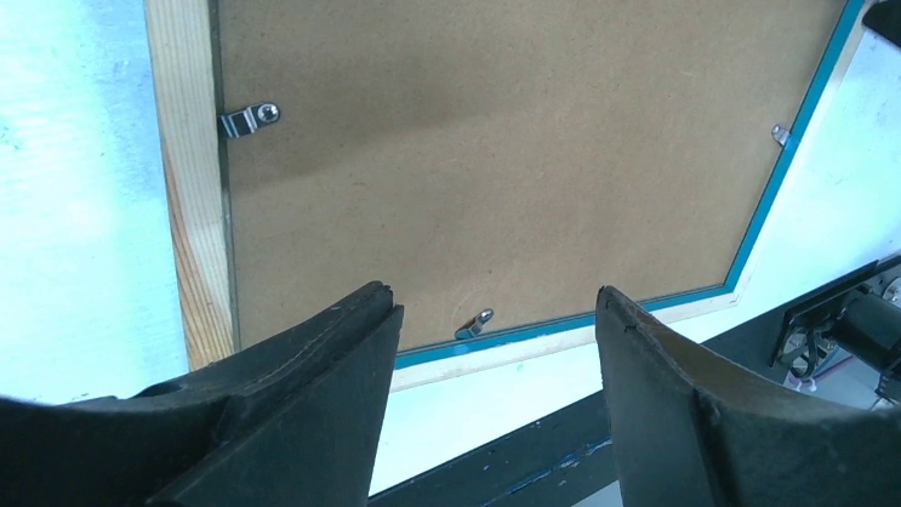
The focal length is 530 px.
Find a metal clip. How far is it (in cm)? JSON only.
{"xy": [240, 124], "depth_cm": 17.1}
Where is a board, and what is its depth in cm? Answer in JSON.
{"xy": [534, 89], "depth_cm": 21.8}
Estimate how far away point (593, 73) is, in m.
0.23
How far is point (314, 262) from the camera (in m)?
0.21
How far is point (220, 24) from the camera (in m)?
0.16
